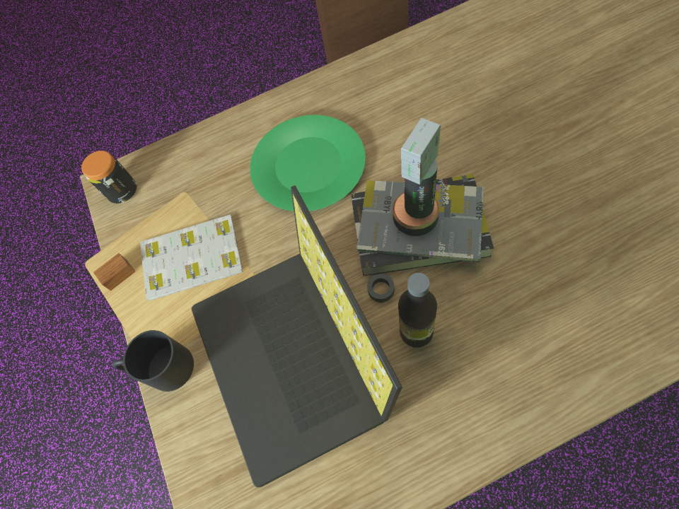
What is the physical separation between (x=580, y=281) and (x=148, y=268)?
2.717 ft

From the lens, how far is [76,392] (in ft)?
6.19

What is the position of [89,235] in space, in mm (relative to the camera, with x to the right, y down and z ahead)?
(-1084, -81, 2186)

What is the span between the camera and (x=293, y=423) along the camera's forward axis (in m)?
0.85

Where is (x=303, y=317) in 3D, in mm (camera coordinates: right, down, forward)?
(-66, 117, 931)

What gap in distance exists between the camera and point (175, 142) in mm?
1169

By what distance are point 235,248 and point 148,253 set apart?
18.6cm

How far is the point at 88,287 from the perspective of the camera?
81.73 inches

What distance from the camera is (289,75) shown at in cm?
244.8

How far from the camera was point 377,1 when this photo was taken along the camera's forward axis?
209.5 cm

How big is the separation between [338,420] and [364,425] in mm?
45

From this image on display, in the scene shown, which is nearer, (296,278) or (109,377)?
(296,278)

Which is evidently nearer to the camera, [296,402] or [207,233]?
[296,402]

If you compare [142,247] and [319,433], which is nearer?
[319,433]

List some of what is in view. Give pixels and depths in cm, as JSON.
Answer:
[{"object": "laptop", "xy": [296, 358], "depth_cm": 89.9}, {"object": "bottle", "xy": [417, 312], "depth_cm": 75.1}]

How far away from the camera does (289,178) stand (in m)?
1.08

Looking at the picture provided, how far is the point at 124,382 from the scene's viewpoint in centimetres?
188.1

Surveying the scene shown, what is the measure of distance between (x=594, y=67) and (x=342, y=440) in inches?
37.47
